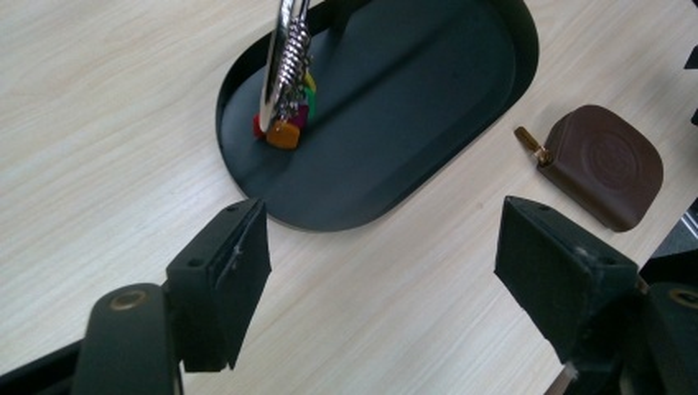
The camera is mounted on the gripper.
* **required jaw opening for the brown pouch at (600,160):** 10.8 cm
* **the brown pouch at (600,160) depth estimate:** 31.1 cm
